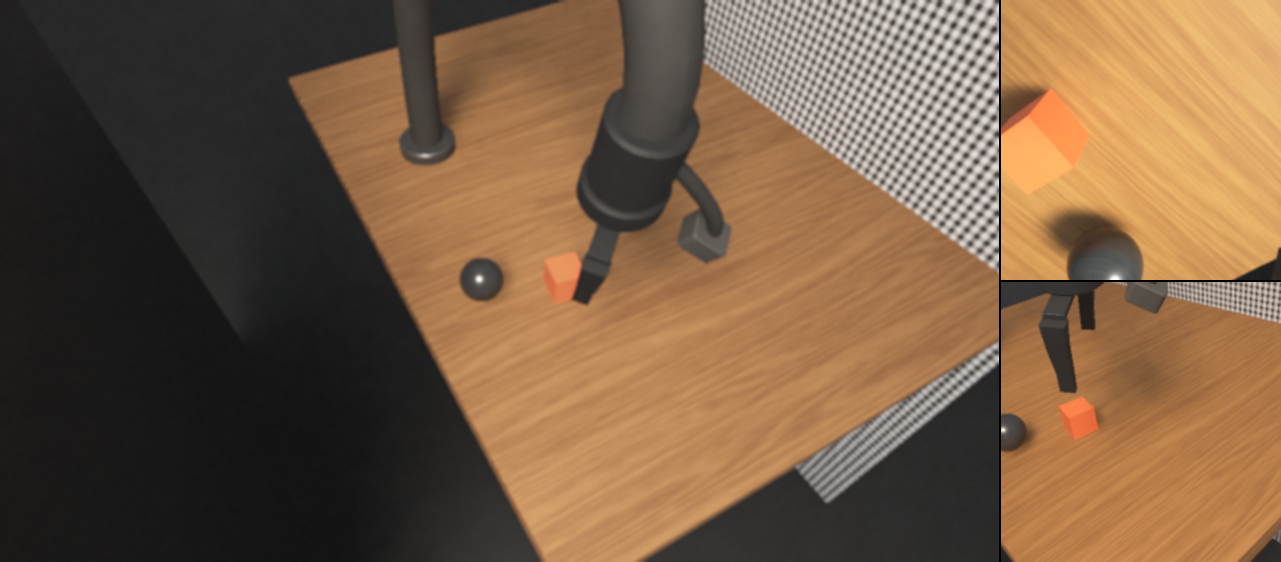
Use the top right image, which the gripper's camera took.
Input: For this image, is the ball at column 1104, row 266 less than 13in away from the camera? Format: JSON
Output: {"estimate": true}
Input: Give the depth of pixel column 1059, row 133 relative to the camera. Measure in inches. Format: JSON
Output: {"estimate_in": 9.2}
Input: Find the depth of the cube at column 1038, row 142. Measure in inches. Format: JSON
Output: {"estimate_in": 8.8}
